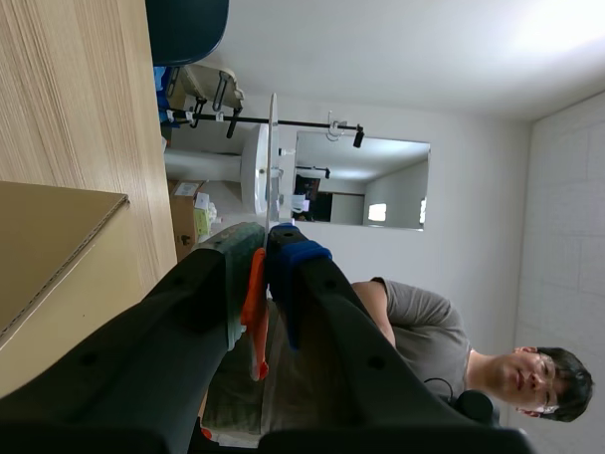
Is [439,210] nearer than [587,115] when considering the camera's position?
No

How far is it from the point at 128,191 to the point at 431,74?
6.209 feet

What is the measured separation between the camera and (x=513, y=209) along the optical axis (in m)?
2.431

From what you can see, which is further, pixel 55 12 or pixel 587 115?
pixel 587 115

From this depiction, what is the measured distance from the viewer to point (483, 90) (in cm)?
205.1

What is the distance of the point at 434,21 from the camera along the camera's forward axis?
1513 mm

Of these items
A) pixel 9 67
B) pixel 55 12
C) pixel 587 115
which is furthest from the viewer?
pixel 587 115

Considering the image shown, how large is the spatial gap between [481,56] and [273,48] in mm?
954

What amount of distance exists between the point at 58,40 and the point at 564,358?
1127 mm

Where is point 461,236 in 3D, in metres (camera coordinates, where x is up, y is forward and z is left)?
(-0.059, 2.453, -1.002)

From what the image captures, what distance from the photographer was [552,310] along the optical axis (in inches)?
84.29

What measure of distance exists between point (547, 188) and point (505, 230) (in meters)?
0.345

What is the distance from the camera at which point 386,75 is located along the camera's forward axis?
2011 mm

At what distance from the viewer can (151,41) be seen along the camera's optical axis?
47.0cm

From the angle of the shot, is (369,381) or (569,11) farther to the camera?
(569,11)

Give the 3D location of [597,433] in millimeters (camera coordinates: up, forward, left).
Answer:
(-976, 1822, -1393)

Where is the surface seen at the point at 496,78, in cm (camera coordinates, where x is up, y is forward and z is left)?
(74.0, 191.2, -96.2)

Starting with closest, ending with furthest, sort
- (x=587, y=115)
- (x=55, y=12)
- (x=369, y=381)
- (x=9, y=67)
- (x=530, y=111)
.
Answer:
1. (x=369, y=381)
2. (x=9, y=67)
3. (x=55, y=12)
4. (x=587, y=115)
5. (x=530, y=111)

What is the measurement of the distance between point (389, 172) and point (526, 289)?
3.831 feet

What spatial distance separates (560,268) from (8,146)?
246.3cm

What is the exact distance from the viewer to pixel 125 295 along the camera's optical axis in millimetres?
190

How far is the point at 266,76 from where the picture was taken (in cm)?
215.5

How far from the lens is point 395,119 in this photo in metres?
2.440
